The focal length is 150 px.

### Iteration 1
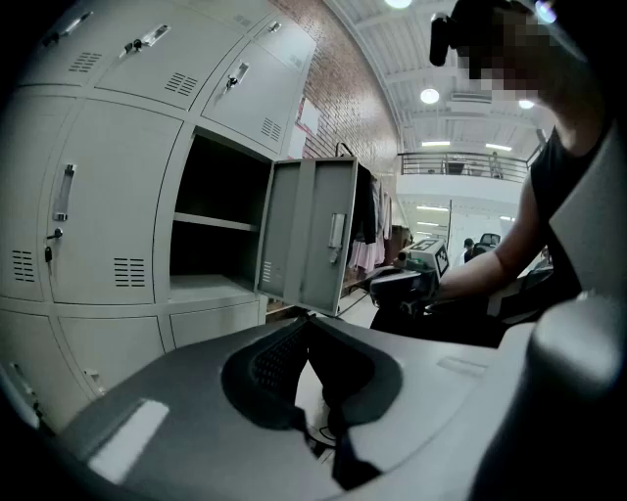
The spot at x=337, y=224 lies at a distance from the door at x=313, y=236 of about 7 centimeters.

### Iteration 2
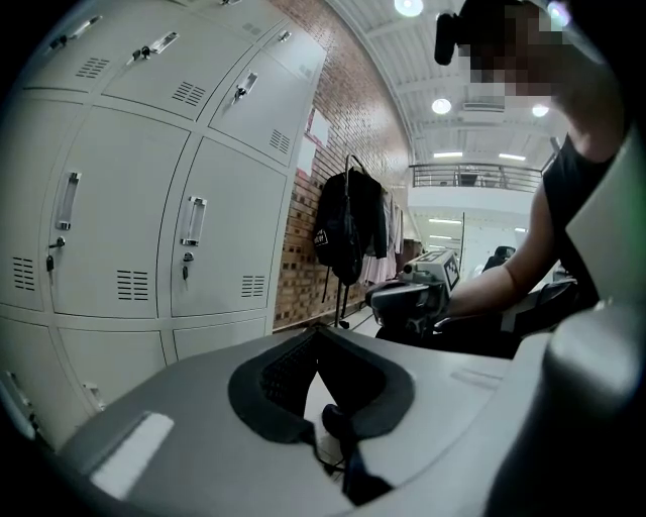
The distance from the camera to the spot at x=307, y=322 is 135 centimeters.
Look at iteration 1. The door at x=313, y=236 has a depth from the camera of 40 centimeters.
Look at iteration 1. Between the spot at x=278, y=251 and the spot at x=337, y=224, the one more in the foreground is the spot at x=337, y=224.
